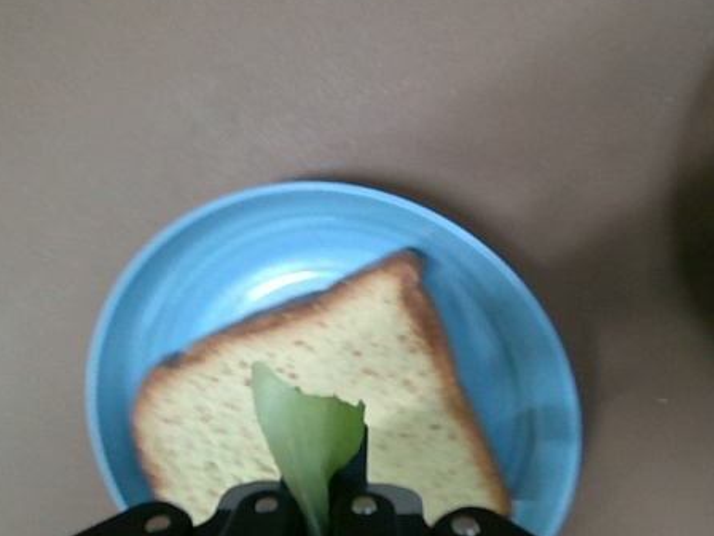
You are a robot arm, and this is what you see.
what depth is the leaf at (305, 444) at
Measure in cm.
13.0 cm

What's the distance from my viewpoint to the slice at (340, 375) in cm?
23.1 cm

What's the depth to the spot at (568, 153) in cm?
22.9 cm

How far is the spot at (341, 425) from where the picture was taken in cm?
13.7 cm

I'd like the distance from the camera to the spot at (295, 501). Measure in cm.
12.4 cm

